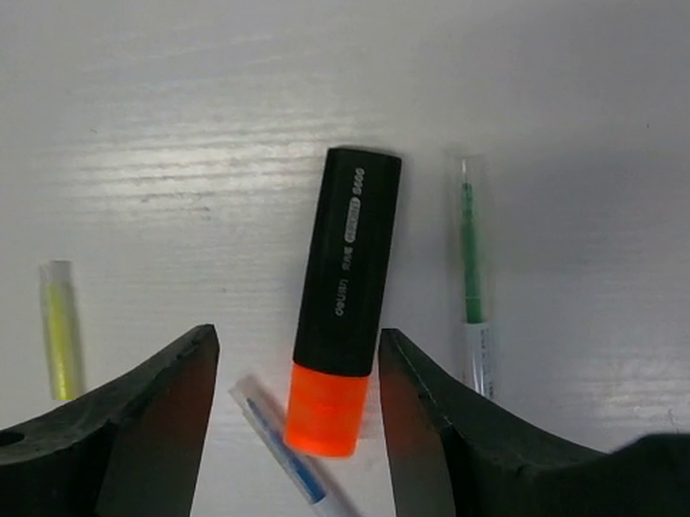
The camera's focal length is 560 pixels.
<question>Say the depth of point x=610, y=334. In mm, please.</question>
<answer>About 187 millimeters from the camera.</answer>
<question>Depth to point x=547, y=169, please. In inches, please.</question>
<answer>Around 7.0 inches.</answer>
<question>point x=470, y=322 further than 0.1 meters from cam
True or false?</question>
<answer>True.</answer>
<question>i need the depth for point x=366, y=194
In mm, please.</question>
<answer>Maybe 175 millimeters.</answer>
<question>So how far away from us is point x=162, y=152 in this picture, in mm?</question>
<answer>Depth: 192 millimeters.</answer>
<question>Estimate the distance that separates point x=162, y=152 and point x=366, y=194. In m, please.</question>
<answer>Roughly 0.074 meters.</answer>
